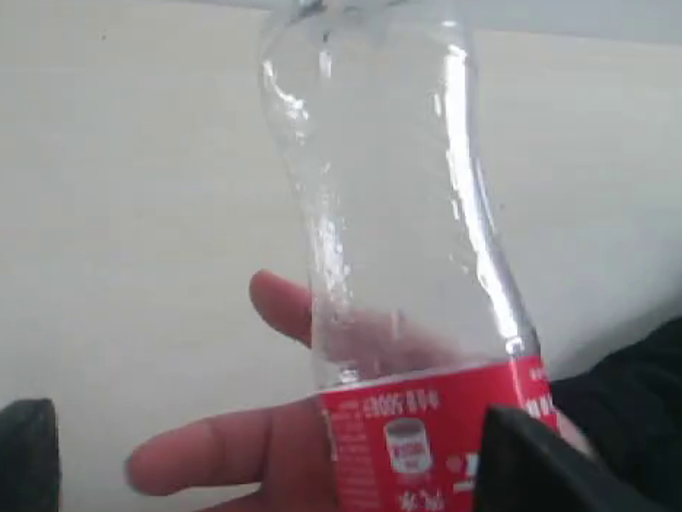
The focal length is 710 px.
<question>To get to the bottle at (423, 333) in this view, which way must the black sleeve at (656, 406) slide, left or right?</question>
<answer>left</answer>
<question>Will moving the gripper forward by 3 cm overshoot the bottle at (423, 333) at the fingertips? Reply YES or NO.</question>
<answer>NO</answer>
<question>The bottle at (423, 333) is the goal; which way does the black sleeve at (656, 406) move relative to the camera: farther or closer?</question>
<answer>closer</answer>
